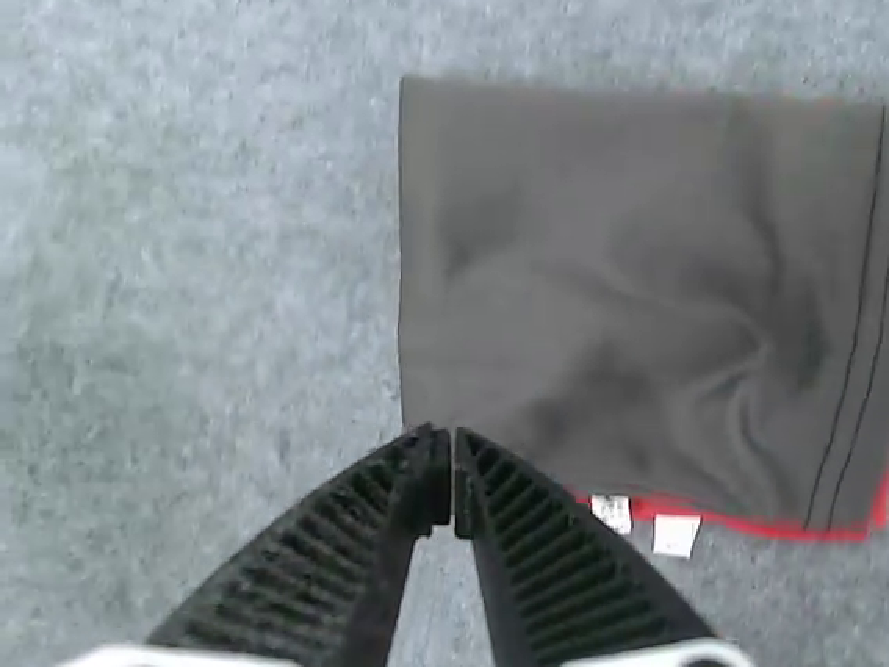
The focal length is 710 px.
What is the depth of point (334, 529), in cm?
10.1
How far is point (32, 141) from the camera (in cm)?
26.9
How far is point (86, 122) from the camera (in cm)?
26.9
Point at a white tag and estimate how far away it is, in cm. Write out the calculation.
Location: (676, 531)
Opposite edges: (655, 533), (695, 537)
Size in the image = sqrt((695 - 655)^2 + (537 - 533)^2) = 40 px
True size ≈ 1.4 cm
Distance = focal length * true size / size in the image = 710 * 1.4 / 40 = 24.8 cm
